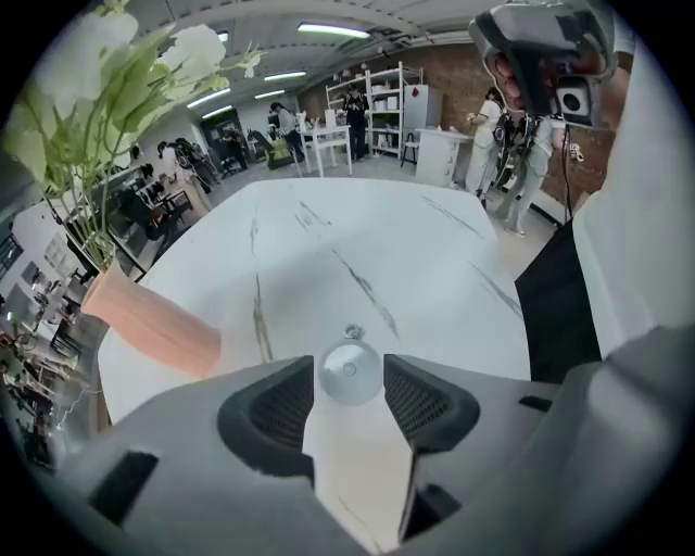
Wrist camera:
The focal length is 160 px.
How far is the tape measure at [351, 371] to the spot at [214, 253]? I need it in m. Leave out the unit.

0.311

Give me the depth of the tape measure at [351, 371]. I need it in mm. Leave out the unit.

102

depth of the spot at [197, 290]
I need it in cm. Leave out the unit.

20.1

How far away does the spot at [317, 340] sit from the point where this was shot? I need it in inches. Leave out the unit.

5.8

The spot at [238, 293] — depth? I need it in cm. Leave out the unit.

19.1

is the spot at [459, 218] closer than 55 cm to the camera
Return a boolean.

True

